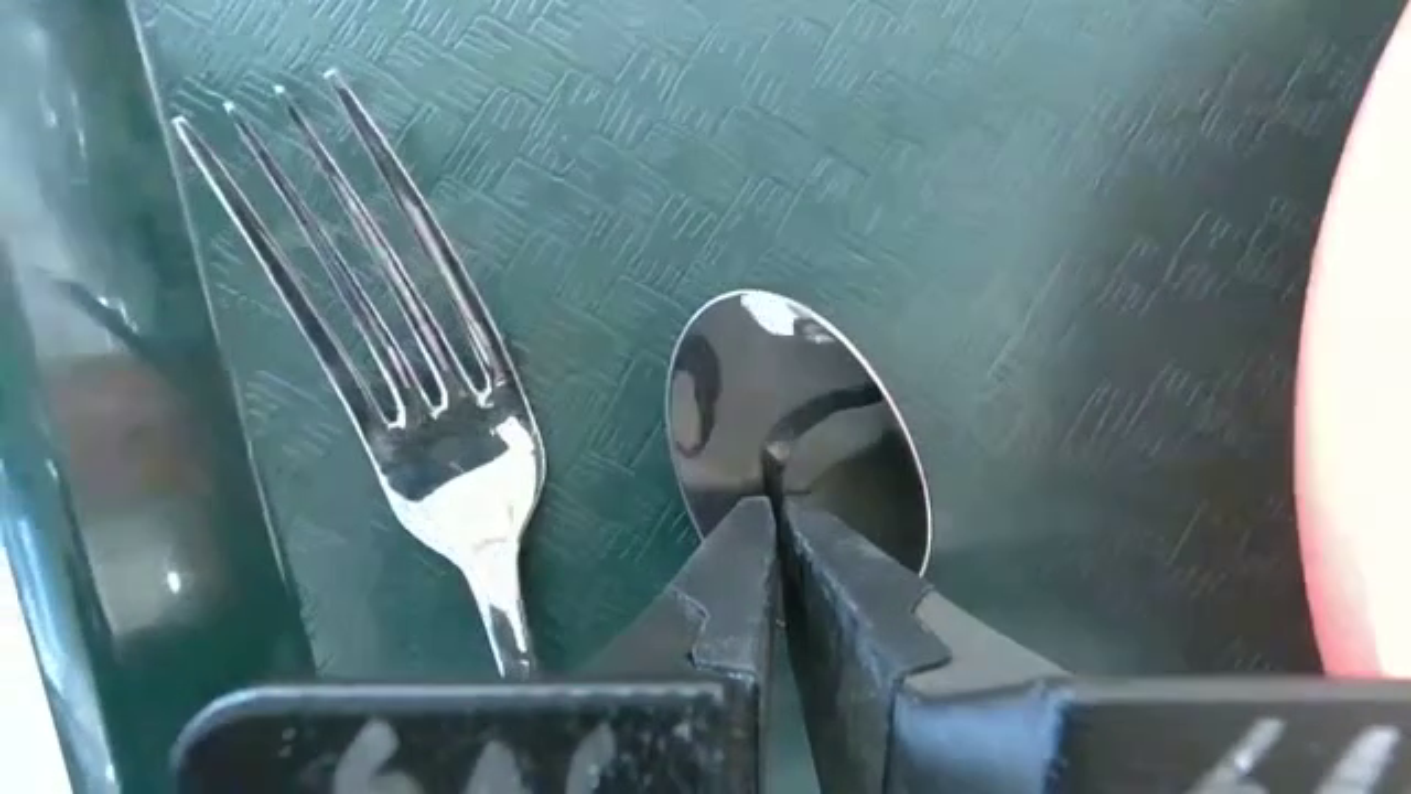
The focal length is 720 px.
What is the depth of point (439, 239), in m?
0.12
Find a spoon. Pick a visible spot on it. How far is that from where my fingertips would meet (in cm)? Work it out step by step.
Where the fingertips would meet: at (777, 529), depth ≈ 11.0 cm
Spoon: at (785, 428), depth ≈ 11.6 cm
Ahead = object depth - fingertip depth = 11.6 - 11.0 = 0.6 cm
Right of the fingertips ≈ 0.2 cm
Down from the fingertips ≈ -1.5 cm
Total distance = √(ahead² + right² + down²) = √(0.6² + 0.2² + (-1.5)²) = 1.6 cm
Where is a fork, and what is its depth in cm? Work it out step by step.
Location: (433, 400)
Edges: (342, 402), (487, 318)
Size in pixels = √((487 - 342)² + (402 - 318)²) = 168 px
Physical size ≈ 2.7 cm
Distance from the camera = focal length · physical size / size in pixels = 720 · 2.7 / 168 = 11.6 cm
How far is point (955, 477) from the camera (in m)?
0.12
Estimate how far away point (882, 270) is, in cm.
12.1
